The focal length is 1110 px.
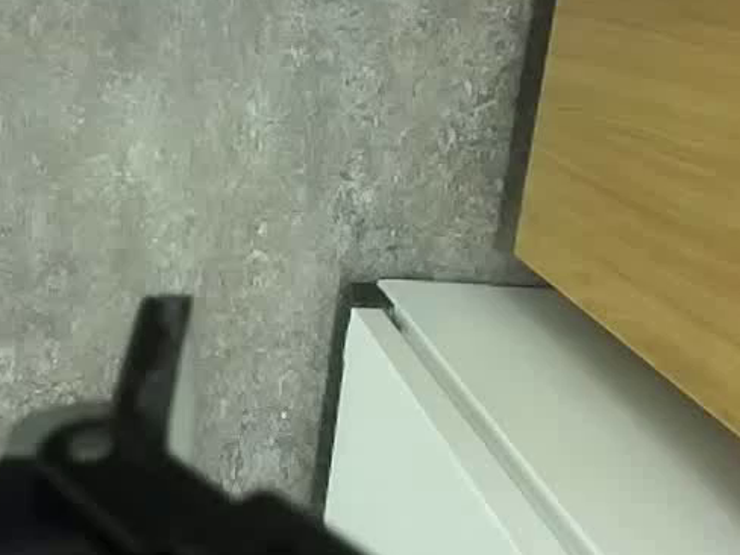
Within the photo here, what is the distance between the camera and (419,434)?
112.1 centimetres

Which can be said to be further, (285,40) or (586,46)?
(285,40)

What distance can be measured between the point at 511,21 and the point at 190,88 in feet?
1.42

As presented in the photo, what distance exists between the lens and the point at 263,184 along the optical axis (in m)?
1.46

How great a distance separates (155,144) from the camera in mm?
1404

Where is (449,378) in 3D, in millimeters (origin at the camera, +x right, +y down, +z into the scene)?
(84, 107, 1223)

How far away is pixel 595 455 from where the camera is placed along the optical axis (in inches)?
41.21

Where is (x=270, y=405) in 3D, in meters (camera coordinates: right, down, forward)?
(-0.141, 0.179, 1.572)

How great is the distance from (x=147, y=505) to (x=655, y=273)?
101.6 centimetres

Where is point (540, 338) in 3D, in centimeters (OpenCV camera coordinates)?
(20.1, 7.2, 136.2)

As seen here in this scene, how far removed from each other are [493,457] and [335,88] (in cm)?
59.6

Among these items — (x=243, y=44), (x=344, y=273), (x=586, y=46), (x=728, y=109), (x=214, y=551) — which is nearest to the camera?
(x=214, y=551)

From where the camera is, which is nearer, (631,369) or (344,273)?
(631,369)

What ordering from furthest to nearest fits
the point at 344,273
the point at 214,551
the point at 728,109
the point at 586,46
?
1. the point at 344,273
2. the point at 586,46
3. the point at 728,109
4. the point at 214,551

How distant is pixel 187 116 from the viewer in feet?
4.60

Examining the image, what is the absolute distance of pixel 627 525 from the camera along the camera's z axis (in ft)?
3.03

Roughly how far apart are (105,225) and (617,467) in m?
0.73

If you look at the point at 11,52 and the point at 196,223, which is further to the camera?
the point at 196,223

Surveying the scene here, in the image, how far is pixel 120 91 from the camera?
4.488ft

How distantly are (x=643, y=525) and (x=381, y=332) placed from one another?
48.4 cm

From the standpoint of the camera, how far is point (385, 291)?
58.78 inches

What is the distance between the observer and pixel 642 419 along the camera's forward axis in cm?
113.9

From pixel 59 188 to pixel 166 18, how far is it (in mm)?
258
